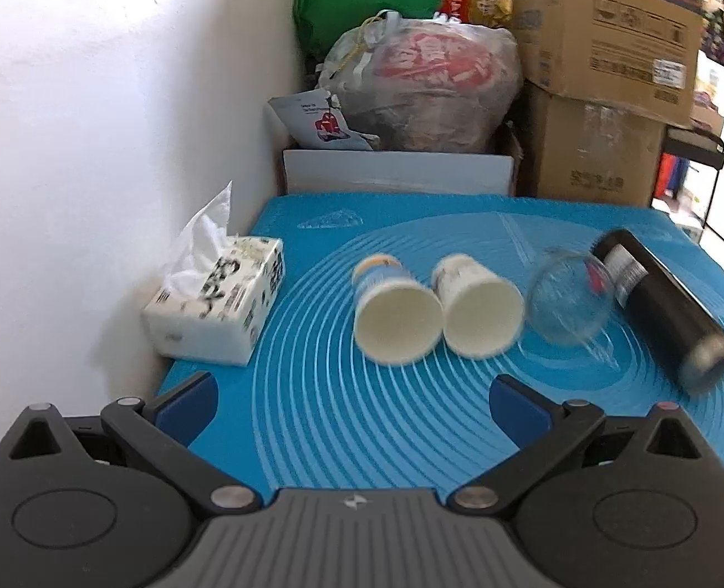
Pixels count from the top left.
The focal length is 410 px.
Is the distance from the camera to the blue mat located at (x=384, y=443) smaller than the distance from the camera to the table stand cardboard boxes located at (x=606, y=55)?
A. No
B. Yes
Answer: B
How far would I have to move to get from the plastic bag located at (x=423, y=88) to the blue mat located at (x=384, y=443) in a straight line?
A. 254 mm
B. 549 mm
Answer: B
Depth comparison between the tissue box located at (x=215, y=313) and the green bag located at (x=367, y=0): which is farther?
A. the green bag
B. the tissue box
Answer: A
How far does the camera sit from the plastic bag located at (x=423, y=88)?
A. 1259 mm
B. 600 mm
C. 414 mm
D. 869 mm
Answer: B
Please tell me the depth of the black flask located at (x=661, y=310) as seen from the camera.
A. 292 mm
B. 142 mm
Answer: A
For this image, determine the depth of pixel (x=423, y=144).
A. 614 mm
B. 910 mm
Answer: A
